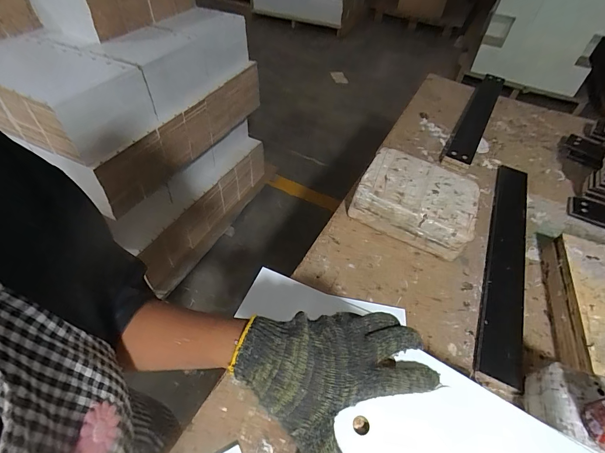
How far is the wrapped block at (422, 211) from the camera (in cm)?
74.3
